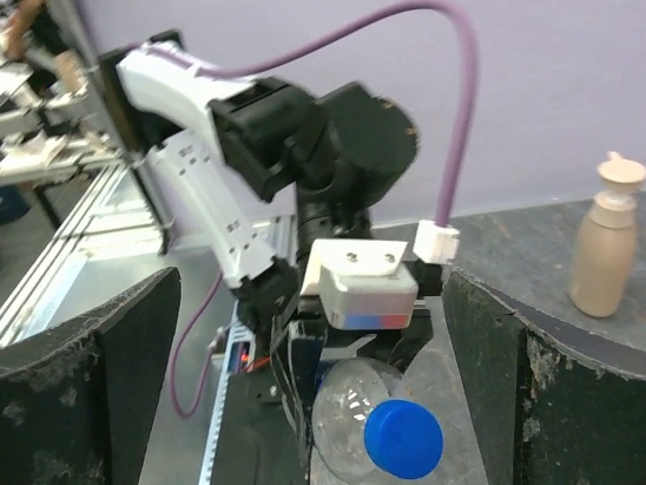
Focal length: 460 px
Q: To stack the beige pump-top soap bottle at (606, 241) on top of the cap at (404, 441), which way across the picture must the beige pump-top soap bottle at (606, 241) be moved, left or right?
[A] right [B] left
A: [B]
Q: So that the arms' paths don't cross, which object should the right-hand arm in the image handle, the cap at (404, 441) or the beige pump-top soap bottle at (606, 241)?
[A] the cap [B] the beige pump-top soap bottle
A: [B]
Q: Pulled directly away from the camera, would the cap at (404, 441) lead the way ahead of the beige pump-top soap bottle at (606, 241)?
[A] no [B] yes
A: [A]
